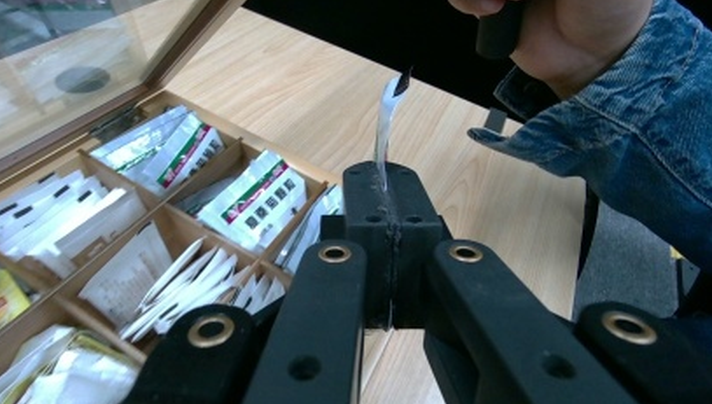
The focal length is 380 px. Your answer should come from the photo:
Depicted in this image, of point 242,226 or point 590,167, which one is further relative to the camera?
point 590,167

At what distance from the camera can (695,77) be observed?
0.210 meters

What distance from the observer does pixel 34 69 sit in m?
0.222

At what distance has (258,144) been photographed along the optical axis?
0.265 metres

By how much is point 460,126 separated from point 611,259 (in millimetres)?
1213

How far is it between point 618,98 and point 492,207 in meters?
0.169

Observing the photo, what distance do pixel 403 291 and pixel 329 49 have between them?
1.643ft

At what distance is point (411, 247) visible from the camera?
87 mm

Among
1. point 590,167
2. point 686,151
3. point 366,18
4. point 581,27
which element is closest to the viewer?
point 581,27

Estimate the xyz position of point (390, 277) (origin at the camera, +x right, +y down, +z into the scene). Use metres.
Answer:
(0.008, 0.018, 0.089)

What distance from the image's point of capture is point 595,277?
1.281 metres

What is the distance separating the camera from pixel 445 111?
47.7 cm

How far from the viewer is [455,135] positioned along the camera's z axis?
44.6 cm

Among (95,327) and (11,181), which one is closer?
(95,327)

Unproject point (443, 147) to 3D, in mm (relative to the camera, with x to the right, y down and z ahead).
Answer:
(98, -61, 427)

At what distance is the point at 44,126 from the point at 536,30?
0.950ft

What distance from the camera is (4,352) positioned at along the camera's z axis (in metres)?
0.158
